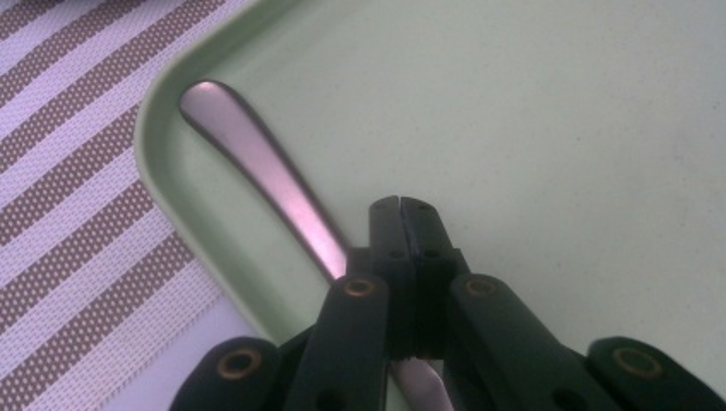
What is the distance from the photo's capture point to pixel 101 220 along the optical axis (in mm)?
122

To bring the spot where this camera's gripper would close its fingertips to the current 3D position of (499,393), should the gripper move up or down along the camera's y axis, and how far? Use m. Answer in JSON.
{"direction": "down", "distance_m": 0.019}

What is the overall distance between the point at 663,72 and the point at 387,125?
0.315 feet

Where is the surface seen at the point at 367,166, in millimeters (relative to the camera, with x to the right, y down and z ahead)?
(1, -13, 121)

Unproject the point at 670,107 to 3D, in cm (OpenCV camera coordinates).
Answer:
(10.3, -3.3, 12.3)

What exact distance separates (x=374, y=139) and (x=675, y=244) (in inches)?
3.93

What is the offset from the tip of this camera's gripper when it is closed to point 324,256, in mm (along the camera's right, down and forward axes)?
(-21, 8, 1)

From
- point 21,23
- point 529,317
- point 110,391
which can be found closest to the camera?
point 529,317

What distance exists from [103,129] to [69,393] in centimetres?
8.5

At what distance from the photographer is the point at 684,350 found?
0.359ft

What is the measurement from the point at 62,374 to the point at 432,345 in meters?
0.11

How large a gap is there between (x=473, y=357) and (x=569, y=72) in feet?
0.36

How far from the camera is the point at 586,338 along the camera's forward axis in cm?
11.1

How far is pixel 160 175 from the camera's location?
0.374 ft

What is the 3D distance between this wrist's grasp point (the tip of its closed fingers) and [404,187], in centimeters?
1.5

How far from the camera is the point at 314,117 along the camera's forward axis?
0.408 ft

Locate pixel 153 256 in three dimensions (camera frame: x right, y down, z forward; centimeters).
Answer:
(-6.8, 1.6, 12.0)

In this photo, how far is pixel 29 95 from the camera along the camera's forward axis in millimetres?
132

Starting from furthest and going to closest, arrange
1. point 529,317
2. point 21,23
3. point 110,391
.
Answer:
point 21,23
point 110,391
point 529,317

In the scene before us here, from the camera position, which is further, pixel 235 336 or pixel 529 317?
pixel 235 336

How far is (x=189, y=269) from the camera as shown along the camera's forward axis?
0.12 meters

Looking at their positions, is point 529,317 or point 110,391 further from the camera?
point 110,391

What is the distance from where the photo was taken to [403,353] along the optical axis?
0.08 m

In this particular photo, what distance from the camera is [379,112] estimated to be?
0.12 m

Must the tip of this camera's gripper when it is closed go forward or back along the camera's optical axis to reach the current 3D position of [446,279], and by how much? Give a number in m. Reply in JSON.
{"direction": "back", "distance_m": 0.036}
